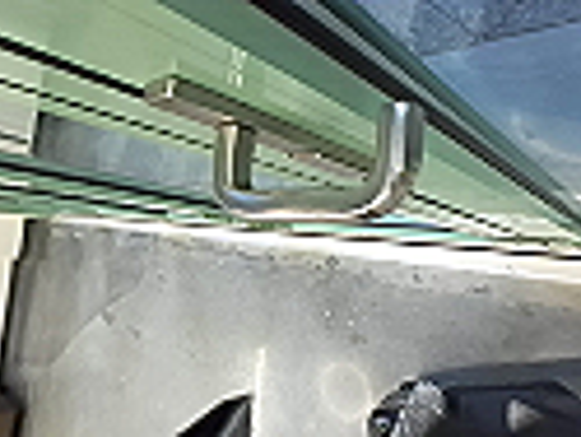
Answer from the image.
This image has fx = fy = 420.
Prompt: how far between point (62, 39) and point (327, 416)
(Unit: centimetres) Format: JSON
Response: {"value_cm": 147.3}

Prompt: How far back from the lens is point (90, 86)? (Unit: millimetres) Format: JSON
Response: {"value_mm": 271}

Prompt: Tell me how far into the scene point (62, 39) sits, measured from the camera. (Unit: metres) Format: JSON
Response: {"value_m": 0.211}

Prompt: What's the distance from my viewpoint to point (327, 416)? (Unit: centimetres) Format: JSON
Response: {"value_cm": 144.4}

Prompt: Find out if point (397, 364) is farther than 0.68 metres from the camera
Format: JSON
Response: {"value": true}

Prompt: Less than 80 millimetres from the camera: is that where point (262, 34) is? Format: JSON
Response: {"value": false}

